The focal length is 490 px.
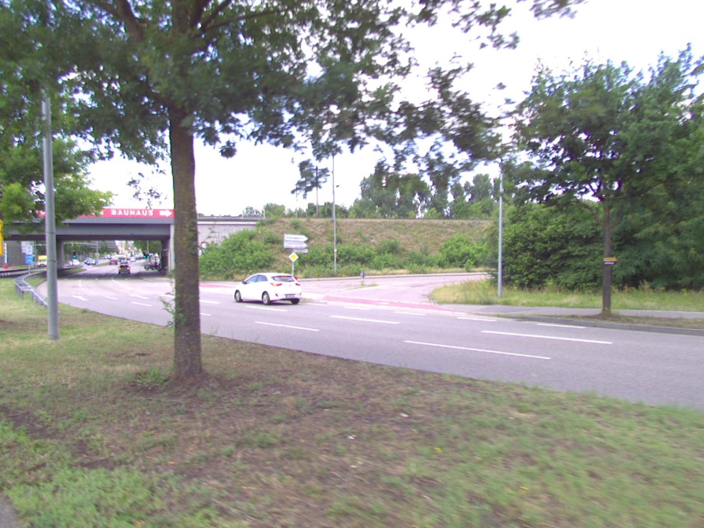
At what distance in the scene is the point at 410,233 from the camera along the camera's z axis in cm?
6187

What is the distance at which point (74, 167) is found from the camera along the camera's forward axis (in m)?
13.6

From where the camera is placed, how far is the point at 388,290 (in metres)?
37.9

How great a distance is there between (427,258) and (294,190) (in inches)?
2150

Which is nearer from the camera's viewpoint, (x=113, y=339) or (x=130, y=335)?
(x=113, y=339)

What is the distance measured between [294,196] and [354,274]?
45431mm

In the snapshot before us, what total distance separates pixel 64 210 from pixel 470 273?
4559cm

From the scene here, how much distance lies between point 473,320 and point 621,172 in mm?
6849

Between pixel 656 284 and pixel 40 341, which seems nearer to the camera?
pixel 40 341

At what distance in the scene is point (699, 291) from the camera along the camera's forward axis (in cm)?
2404

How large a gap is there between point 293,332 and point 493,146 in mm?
9437

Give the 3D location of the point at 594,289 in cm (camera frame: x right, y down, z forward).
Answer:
(1208, 122, 2506)

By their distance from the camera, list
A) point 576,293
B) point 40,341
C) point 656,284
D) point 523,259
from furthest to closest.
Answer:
point 523,259, point 576,293, point 656,284, point 40,341

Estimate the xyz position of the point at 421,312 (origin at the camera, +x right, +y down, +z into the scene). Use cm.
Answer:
(306, 209, 2192)

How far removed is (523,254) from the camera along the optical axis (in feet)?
91.9

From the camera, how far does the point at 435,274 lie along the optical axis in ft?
171

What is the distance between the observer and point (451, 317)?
19.7 m

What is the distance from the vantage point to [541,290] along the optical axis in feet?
89.8

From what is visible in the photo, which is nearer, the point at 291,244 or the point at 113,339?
the point at 113,339

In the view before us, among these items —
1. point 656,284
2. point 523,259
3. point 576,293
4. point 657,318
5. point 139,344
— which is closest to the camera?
point 139,344

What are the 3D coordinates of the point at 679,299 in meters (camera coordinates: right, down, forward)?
(13.97, 1.49, 21.61)

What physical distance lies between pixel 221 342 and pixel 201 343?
1.32 ft

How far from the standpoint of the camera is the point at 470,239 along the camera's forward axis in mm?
63272
